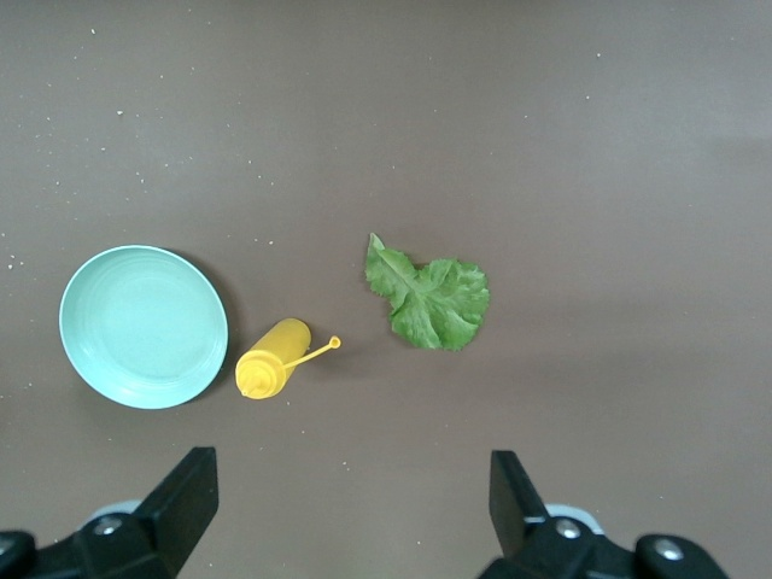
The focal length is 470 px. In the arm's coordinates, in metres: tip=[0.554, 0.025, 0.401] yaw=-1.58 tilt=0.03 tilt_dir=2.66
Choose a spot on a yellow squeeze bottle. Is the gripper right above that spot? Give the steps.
Yellow squeeze bottle: pixel (267, 367)
Spot straight below the gripper: (380, 295)
Offset right in the picture ≈ -0.101 m
Offset up in the picture ≈ -0.043 m
Picture right, in the arm's axes = (cos(yaw), sin(yaw)) = (cos(-1.58), sin(-1.58)) = (-0.009, -1.000)
Picture up, in the arm's axes = (-sin(yaw), cos(yaw)) = (1.000, -0.009)
Move = offset right * picture right + offset up * picture up = -0.101 * (-0.009, -1.000) + (-0.043) * (1.000, -0.009) = (-0.042, 0.101) m
New position = tip + move = (0.554, 0.025) + (-0.042, 0.101) = (0.512, 0.126) m
Length of the move = sqrt((-0.042)^2 + 0.101^2) = 0.109 m
Lined up (within 0.02 m)? 0.109 >= 0.02, so no
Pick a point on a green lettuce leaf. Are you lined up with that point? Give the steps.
Green lettuce leaf: pixel (438, 300)
Spot straight below the gripper: (380, 295)
Offset right in the picture ≈ 0.068 m
Offset up in the picture ≈ -0.007 m
Picture right, in the arm's axes = (cos(yaw), sin(yaw)) = (cos(-1.58), sin(-1.58)) = (-0.009, -1.000)
Picture up, in the arm's axes = (-sin(yaw), cos(yaw)) = (1.000, -0.009)
Move = offset right * picture right + offset up * picture up = 0.068 * (-0.009, -1.000) + (-0.007) * (1.000, -0.009) = (-0.008, -0.068) m
New position = tip + move = (0.554, 0.025) + (-0.008, -0.068) = (0.546, -0.043) m
Length of the move = sqrt((-0.008)^2 + (-0.068)^2) = 0.068 m
Lined up (within 0.02 m)? 0.068 >= 0.02, so no
